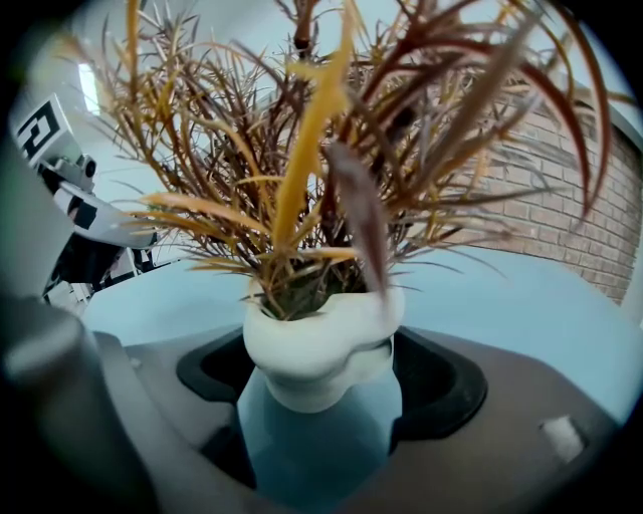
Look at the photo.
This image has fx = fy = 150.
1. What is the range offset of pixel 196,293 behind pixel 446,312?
The depth gap between pixel 446,312 and the farther pixel 196,293 is 6.4 cm.
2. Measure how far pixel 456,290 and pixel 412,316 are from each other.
Measured in 3D, the distance from pixel 456,290 to pixel 412,316 is 10.5 cm.
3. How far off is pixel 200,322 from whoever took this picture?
Looking through the camera, pixel 200,322 is about 15.0 cm away.
